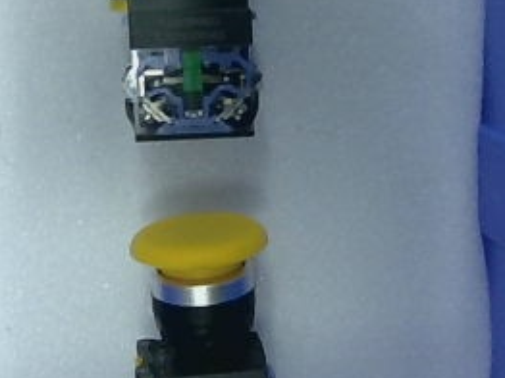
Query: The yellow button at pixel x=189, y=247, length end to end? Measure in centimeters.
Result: I'd say 3.9 centimeters.
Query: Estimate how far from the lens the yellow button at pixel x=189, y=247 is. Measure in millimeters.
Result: About 247 millimeters.
